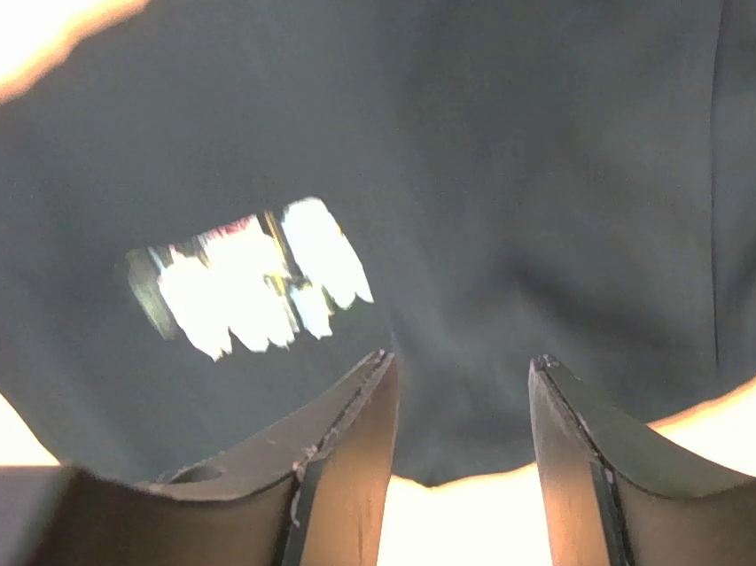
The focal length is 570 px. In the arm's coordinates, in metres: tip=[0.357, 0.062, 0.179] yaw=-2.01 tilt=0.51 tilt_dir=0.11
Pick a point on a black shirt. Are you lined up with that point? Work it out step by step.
Black shirt: at (541, 151)
Going straight down, the gripper lands at: (554, 194)
Gap right in the image: about -0.007 m
Gap up in the image: about 0.022 m
Image right, in the arm's axes = (cos(yaw), sin(yaw)) = (cos(-2.01), sin(-2.01)) = (-0.425, -0.905)
Image up, in the arm's axes = (-sin(yaw), cos(yaw)) = (0.905, -0.425)
Move = gap right * image right + gap up * image up = -0.007 * (-0.425, -0.905) + 0.022 * (0.905, -0.425) = (0.023, -0.003) m
Goal = tip + move = (0.357, 0.062) + (0.023, -0.003) = (0.380, 0.059) m
Length of the move = sqrt(0.023^2 + (-0.003)^2) = 0.023 m
Lined up (within 0.02 m)? 0.023 >= 0.02, so no
